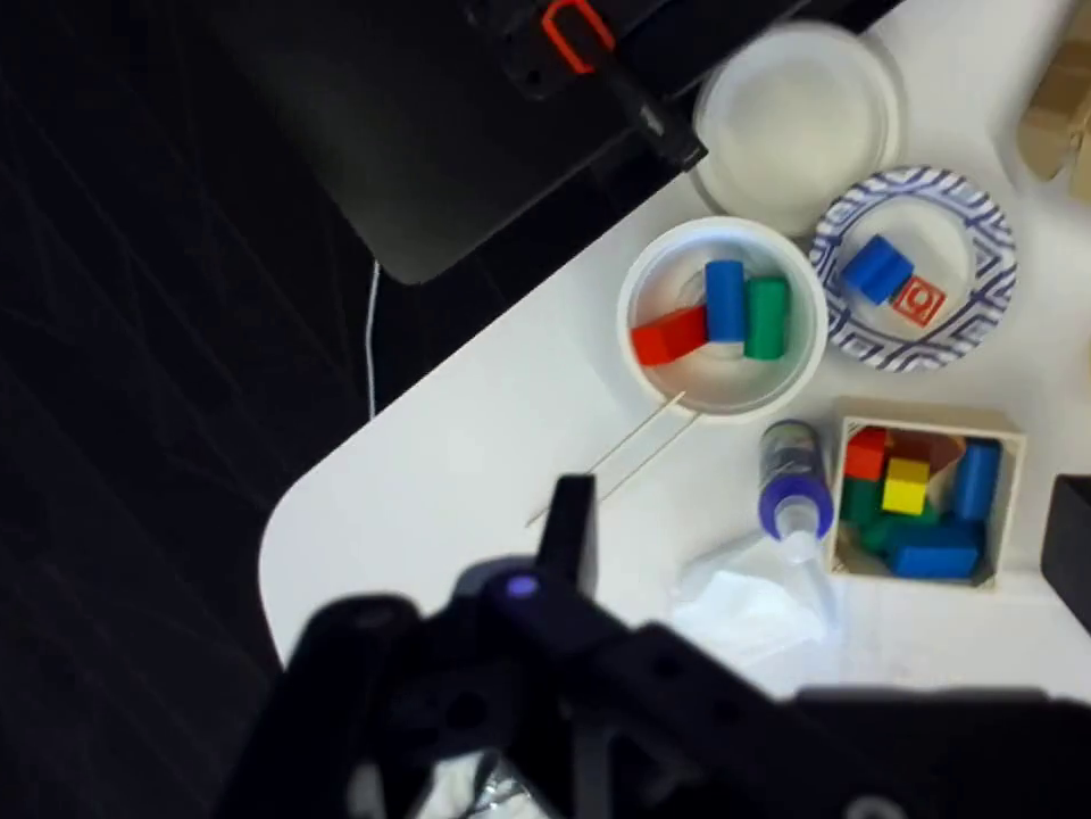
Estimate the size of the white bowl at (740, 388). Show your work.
Real size: about 15.9 cm
Opposite edges: (625, 281), (821, 353)
Apparent size = sqrt((821 - 625)^2 + (353 - 281)^2) = 209 px
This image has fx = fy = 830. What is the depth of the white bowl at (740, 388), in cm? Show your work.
Depth = focal length * real size / apparent size = 830 * 15.9 / 209 = 63.1 cm
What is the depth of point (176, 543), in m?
1.75
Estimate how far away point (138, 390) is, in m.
1.65
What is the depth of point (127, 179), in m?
1.51
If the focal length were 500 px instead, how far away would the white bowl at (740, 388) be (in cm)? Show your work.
Depth = focal length * real size / apparent size = 500 * 15.9 / 209 = 38.0 cm
